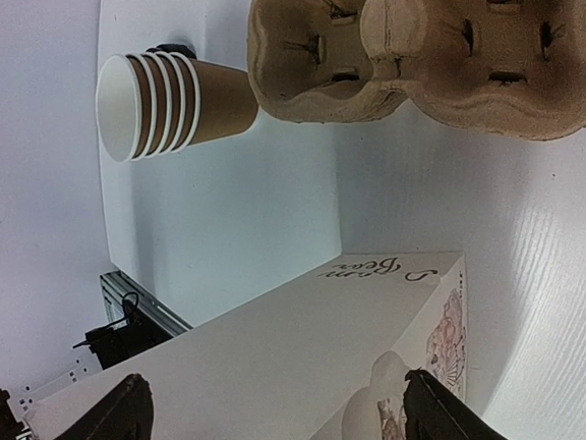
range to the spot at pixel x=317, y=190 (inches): 12.3
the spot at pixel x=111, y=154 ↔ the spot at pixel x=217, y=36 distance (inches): 7.4
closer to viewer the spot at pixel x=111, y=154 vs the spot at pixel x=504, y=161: spot at pixel x=504, y=161
